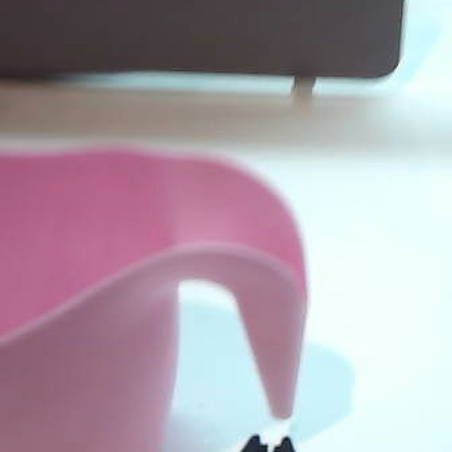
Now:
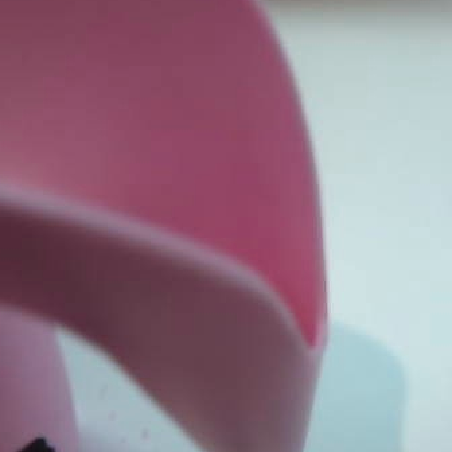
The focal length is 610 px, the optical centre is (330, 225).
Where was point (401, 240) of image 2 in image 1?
[351, 294]
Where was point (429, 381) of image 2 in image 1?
[367, 372]
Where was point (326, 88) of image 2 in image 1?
[302, 202]
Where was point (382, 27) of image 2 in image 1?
[338, 162]
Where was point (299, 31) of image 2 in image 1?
[284, 165]
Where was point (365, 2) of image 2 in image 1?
[326, 145]
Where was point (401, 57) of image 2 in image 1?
[350, 181]
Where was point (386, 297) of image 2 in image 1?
[342, 327]
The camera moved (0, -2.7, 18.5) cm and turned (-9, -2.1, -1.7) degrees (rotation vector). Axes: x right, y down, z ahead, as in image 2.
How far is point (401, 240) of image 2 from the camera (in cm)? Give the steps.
Match in image 1: (351, 294)
Lens distortion: small
With the camera's turn undone = (351, 294) rotated by (9, 2.1, 1.7) degrees = (373, 199)
Shift in y = 199 - 240 = -41 px
Pixels from centre = 199 - 225 = -26 px
Depth = (focal length * move down - pixels from centre * move ahead) / shift = (610 * (-2.7) - (-26) * 18.5) / (-41) = (-1647 - (-481)) / (-41) = -1166 / (-41) = 28.4 cm
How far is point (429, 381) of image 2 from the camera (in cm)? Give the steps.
Match in image 1: (367, 372)
Lens distortion: small
With the camera's turn undone = (367, 372) rotated by (9, 2.1, 1.7) degrees = (385, 275)
Shift in y = 275 - 381 = -106 px
Pixels from centre = 275 - 225 = 50 px
Depth = (focal length * move down - pixels from centre * move ahead) / shift = (610 * (-2.7) - 50 * 18.5) / (-106) = (-1647 - 925) / (-106) = -2572 / (-106) = 24.3 cm
